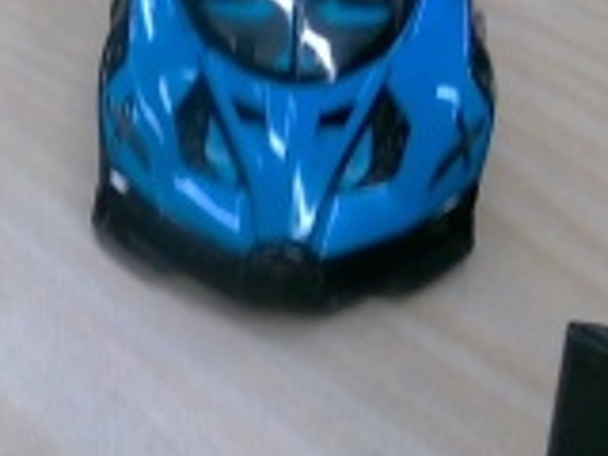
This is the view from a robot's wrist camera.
I'd like the distance from the camera to the spot at pixel (77, 286). Tell me briefly.
=> About 14.4 cm.
I'd like the distance from the camera to the blue toy car seen at (290, 77). Tell me briefly.
=> Estimated at 14.7 cm.
how far apart the spot at pixel (77, 286) and the blue toy car seen at (290, 77)
Tell me briefly.
=> About 5.2 cm apart.
How far off is the spot at pixel (153, 446) from the spot at pixel (431, 96)? Tell me briefly.
=> I get 7.5 cm.
Can you estimate how far the spot at pixel (150, 123) is from the spot at pixel (176, 290)? Tell me briefly.
=> Somewhere around 3.0 cm.
